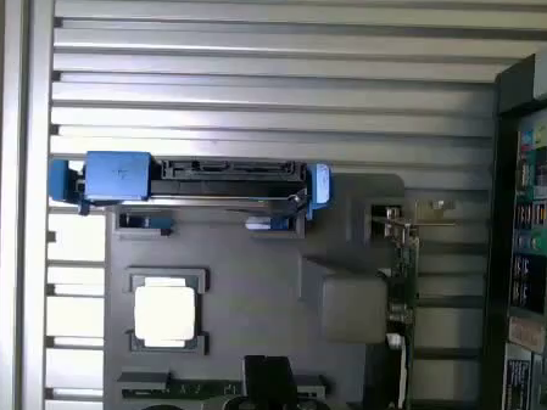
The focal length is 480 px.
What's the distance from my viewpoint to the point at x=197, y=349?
Around 33.1 centimeters
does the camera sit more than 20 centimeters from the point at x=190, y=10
Yes
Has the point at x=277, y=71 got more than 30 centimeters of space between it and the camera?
Yes
